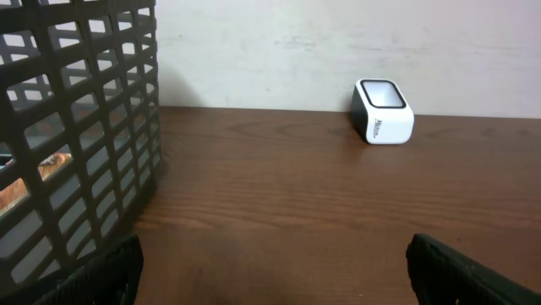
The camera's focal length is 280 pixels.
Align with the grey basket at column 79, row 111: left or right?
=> Left.
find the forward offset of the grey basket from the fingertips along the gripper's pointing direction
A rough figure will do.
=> 11cm.
